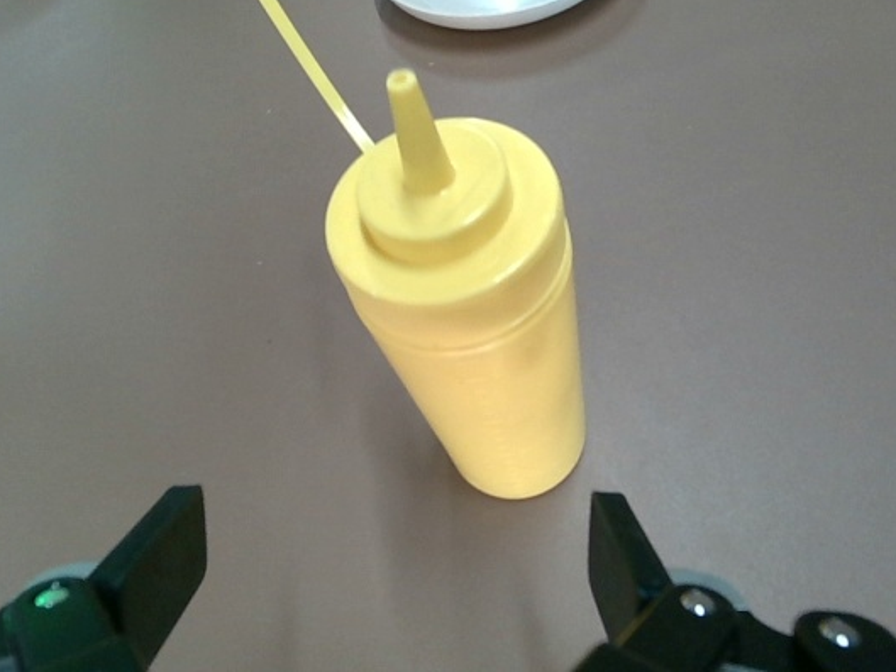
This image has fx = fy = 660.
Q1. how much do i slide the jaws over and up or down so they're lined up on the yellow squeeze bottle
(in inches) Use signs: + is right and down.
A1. 0.4, -2.7

